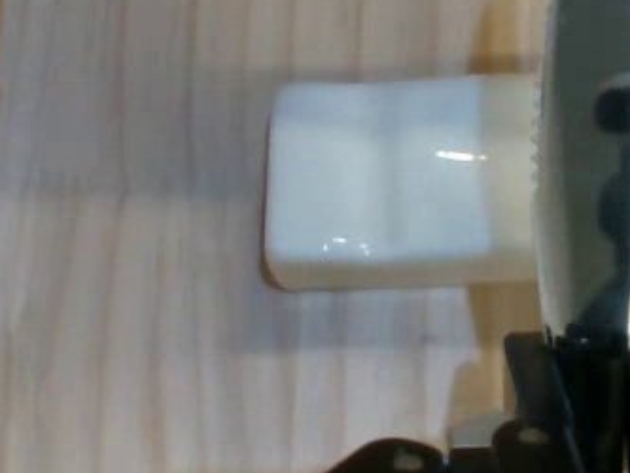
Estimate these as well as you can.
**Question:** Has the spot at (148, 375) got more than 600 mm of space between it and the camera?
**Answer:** no

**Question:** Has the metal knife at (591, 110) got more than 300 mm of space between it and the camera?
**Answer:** no

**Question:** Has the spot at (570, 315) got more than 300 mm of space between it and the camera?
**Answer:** no

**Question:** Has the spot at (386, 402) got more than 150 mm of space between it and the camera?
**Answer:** yes

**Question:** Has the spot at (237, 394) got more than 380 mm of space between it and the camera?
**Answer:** no

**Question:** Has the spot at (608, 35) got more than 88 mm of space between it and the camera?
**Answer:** yes

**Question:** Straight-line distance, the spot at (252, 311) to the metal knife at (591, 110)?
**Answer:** around 110 mm

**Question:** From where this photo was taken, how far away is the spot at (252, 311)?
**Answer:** around 251 mm

